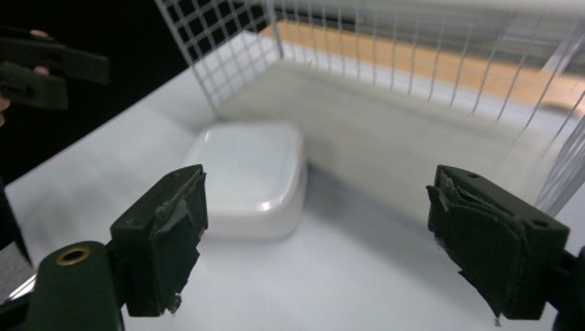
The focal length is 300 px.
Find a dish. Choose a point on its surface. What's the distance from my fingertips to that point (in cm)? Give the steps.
Where the fingertips would meet: at (315, 182), depth ≈ 11.2 cm
Dish: at (250, 177), depth ≈ 27.8 cm
Forward = object depth − fingertip depth = 27.8 − 11.2 = 16.6 cm
Right of the fingertips ≈ -4.7 cm
Down from the fingertips ≈ 0.5 cm
Total distance = √(forward² + right² + down²) = √(16.6² + (-4.7)² + 0.5²) = 17.3 cm
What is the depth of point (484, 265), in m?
0.073
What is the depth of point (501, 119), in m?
0.322
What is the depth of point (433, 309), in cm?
23.3
